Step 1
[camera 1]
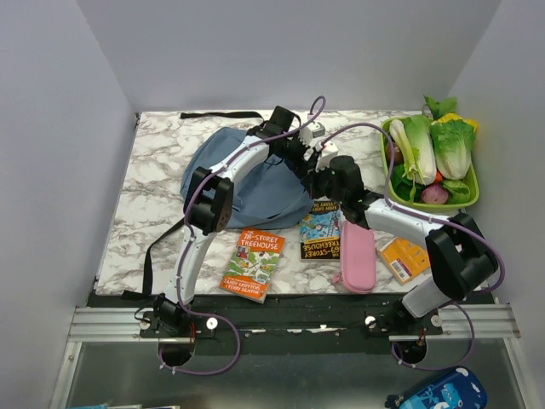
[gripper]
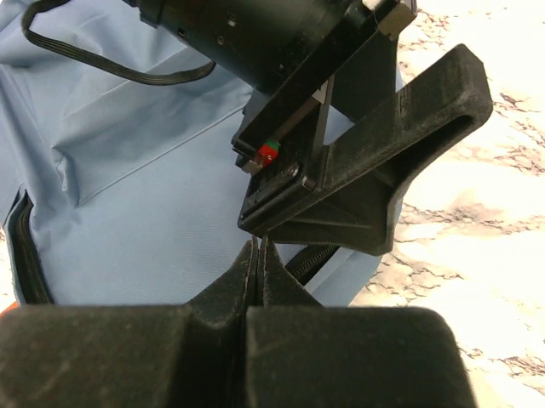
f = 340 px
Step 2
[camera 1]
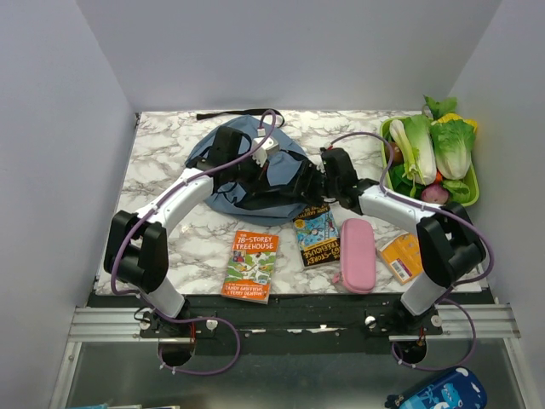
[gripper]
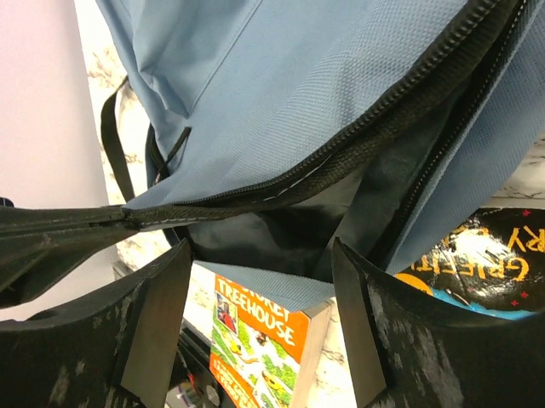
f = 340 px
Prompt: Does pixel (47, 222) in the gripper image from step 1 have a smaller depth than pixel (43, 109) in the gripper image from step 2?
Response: Yep.

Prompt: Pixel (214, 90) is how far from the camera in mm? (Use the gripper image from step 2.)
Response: About 262 millimeters.

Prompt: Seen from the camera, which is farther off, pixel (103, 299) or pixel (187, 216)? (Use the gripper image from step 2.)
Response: Pixel (187, 216).

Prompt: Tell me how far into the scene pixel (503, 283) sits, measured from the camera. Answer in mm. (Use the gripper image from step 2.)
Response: About 157 millimeters.

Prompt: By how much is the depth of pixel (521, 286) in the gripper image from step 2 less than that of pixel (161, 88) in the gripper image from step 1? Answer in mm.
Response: 109 millimeters.

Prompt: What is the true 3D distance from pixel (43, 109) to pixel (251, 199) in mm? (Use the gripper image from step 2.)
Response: About 579 millimeters.

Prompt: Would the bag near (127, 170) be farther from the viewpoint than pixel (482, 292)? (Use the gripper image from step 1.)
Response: Yep.

